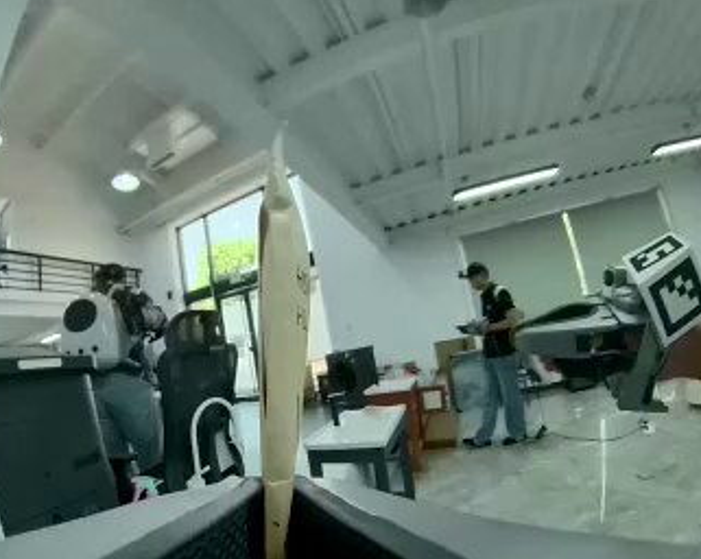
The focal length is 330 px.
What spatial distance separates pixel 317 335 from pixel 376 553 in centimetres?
553.8

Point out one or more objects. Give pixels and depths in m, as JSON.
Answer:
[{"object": "packet", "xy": [278, 409], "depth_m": 0.088}]

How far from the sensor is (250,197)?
6.36 m

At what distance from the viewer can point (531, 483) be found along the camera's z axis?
2.13 meters

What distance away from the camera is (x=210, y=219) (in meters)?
6.53

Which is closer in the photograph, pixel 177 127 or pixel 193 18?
pixel 193 18

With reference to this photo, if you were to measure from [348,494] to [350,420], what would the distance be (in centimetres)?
193.3

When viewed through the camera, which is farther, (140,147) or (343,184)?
(140,147)

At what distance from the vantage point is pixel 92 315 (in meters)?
1.15

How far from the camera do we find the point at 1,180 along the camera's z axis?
378.3cm

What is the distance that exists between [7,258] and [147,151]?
3352 mm

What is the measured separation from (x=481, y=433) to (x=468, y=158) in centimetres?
279.5

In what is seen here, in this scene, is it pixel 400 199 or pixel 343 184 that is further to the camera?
pixel 400 199

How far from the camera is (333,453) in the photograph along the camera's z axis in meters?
1.47

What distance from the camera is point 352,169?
3.39 metres

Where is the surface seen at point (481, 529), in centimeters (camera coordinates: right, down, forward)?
(3.5, 5.8, 6.8)

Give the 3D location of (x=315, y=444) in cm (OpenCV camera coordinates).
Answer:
(-14.3, 80.1, 148.7)

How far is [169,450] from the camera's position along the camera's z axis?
990mm
